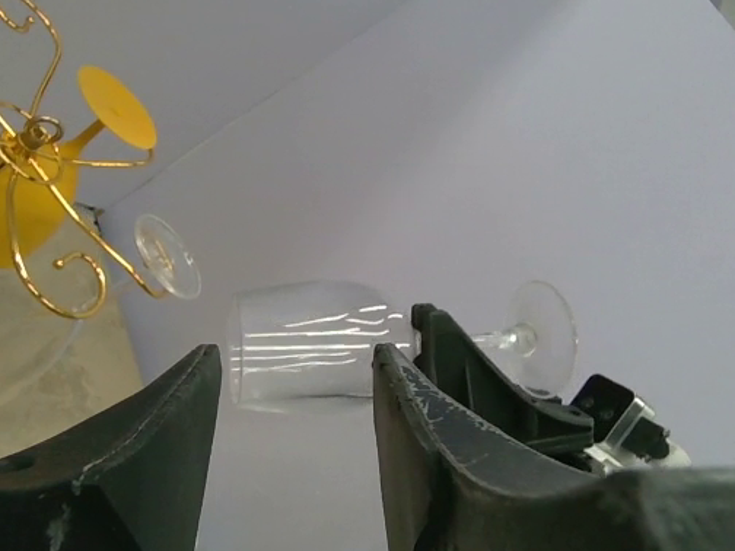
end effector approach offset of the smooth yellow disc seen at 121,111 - 29.8 centimetres
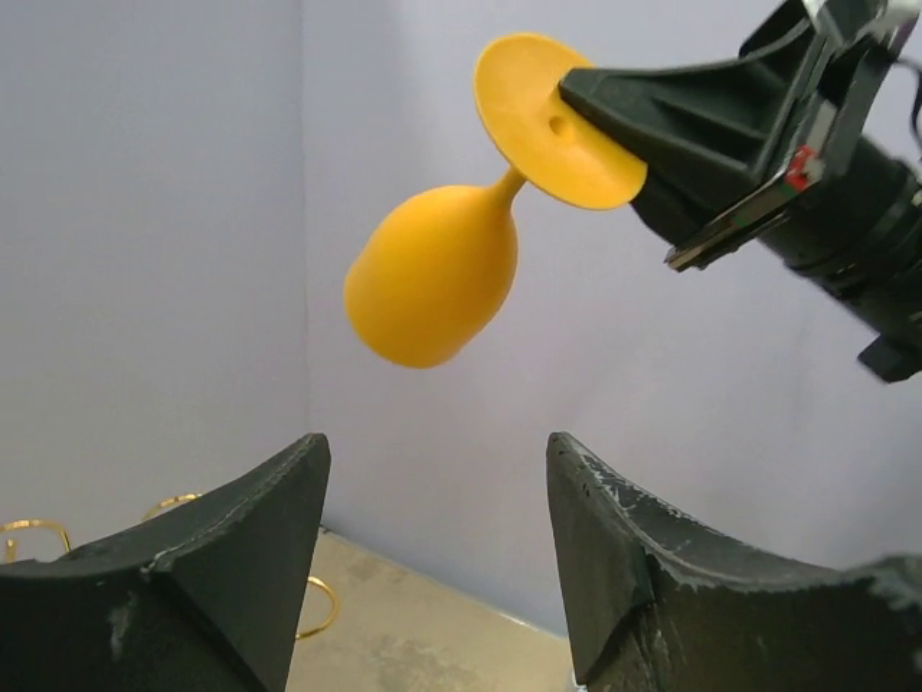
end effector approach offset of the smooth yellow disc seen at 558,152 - 10.2 centimetres
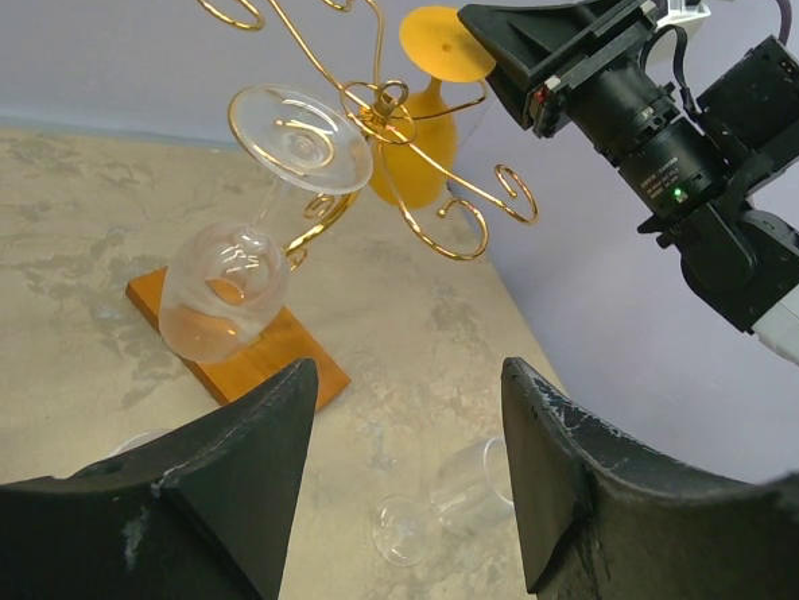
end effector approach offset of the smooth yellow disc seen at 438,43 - 30.9 centimetres
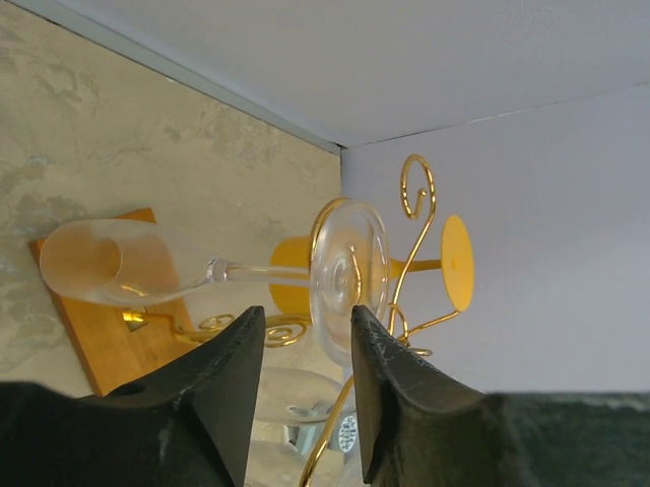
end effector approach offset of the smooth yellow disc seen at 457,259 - 12.1 centimetres
